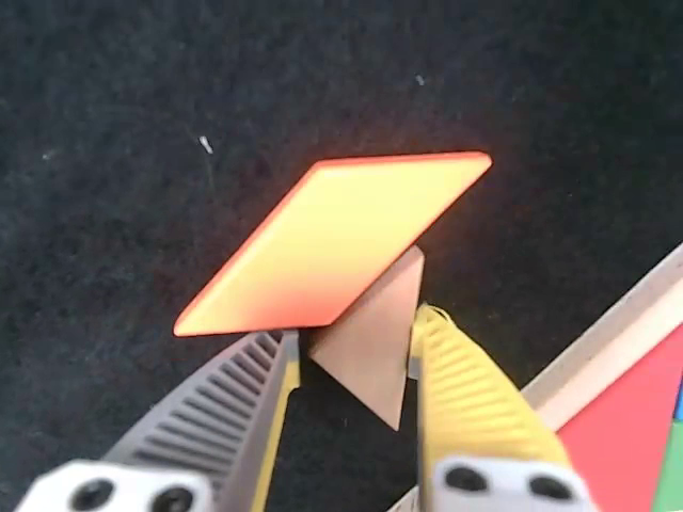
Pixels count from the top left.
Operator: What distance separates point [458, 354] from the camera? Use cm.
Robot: About 11 centimeters.
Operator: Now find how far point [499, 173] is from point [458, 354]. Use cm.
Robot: About 4 centimeters.
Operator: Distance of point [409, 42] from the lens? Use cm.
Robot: About 10 centimeters.
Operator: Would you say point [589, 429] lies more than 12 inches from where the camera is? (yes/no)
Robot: No.
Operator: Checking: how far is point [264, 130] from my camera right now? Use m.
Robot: About 0.11 meters.
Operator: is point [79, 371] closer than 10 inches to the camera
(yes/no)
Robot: Yes.
